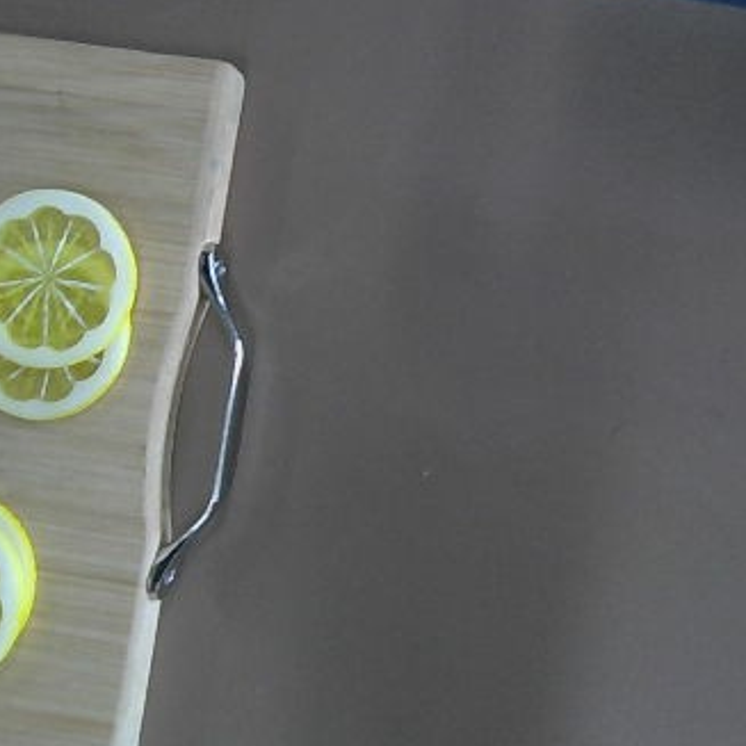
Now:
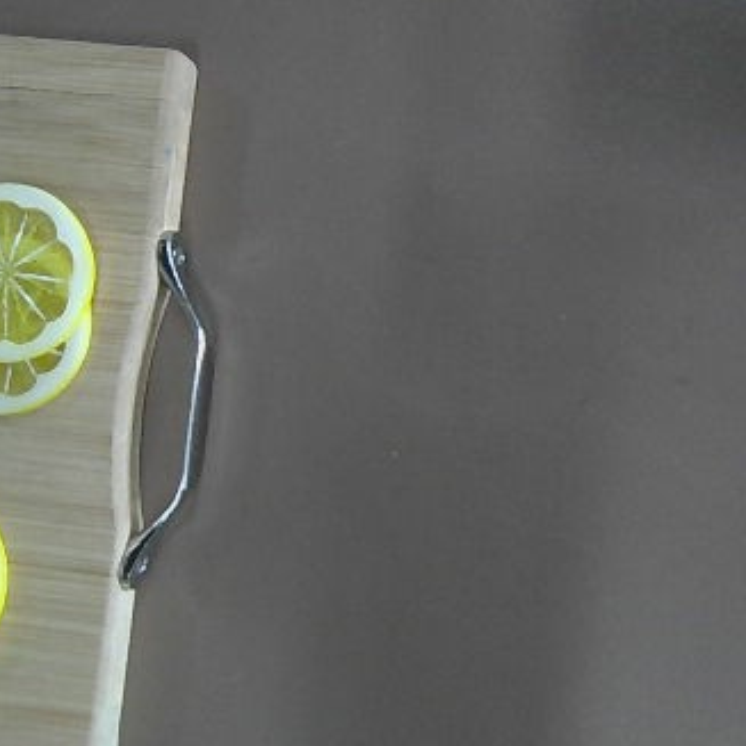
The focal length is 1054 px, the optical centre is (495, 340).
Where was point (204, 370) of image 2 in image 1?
[239, 383]
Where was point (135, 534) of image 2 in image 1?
[165, 545]
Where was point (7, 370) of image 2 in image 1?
[45, 376]
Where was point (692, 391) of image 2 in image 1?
[728, 423]
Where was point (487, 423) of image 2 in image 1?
[521, 447]
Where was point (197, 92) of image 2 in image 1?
[244, 105]
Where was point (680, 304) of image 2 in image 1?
[719, 336]
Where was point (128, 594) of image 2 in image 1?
[155, 604]
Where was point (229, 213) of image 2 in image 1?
[271, 227]
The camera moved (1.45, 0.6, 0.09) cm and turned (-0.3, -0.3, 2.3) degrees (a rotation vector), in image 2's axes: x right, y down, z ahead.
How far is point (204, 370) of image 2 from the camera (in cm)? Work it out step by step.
Same point in image 1: (239, 383)
Lens distortion: small
With the camera's turn undone = (239, 383) rotated by (0.3, 0.3, -2.3) degrees = (247, 388)
Disparity in x = 247 − 204 = 43 px
Pixels from centre = 247 − 495 = -248 px
Depth = (focal length × move right − pixels from centre × move ahead) / disparity = (1054 × 1.45 − (-248) × 0.09) / 43 = (1528.3 − (-22.32)) / 43 = 1550.62 / 43 = 36.1 cm
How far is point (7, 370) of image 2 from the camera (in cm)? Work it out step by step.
Same point in image 1: (45, 376)
Lens distortion: small
With the camera's turn undone = (45, 376) rotated by (0.3, 0.3, -2.3) degrees = (53, 388)
Disparity in x = 53 − 7 = 46 px
Pixels from centre = 53 − 495 = -442 px
Depth = (focal length × move right − pixels from centre × move ahead) / disparity = (1054 × 1.45 − (-442) × 0.09) / 46 = (1528.3 − (-39.78)) / 46 = 1568.08 / 46 = 34.1 cm
